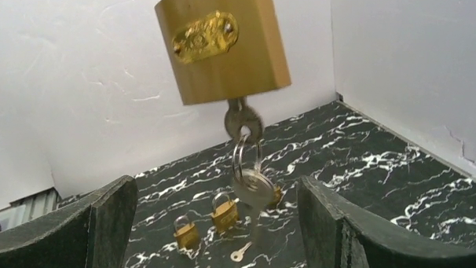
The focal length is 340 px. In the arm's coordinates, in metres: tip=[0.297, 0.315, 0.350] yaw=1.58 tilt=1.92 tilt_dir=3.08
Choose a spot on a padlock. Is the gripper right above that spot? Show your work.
Padlock: at (223, 31)
Where the gripper would land: (215, 182)
Offset right in the image ~ 0.016 m
Offset up in the image ~ -0.001 m
Image right, in the arm's axes = (cos(yaw), sin(yaw)) = (cos(1.58), sin(1.58)) = (-0.009, 1.000)
Image up, in the arm's axes = (-sin(yaw), cos(yaw)) = (-1.000, -0.009)
Move = offset right * image right + offset up * image up = 0.016 * (-0.009, 1.000) + (-0.001) * (-1.000, -0.009) = (0.001, 0.016) m
New position = tip + move = (0.297, 0.315) + (0.001, 0.016) = (0.298, 0.331) m
Distance to move = sqrt(0.001**2 + 0.016**2) = 0.016 m
Lined up (within 0.02 m)? 0.016 < 0.02, so yes
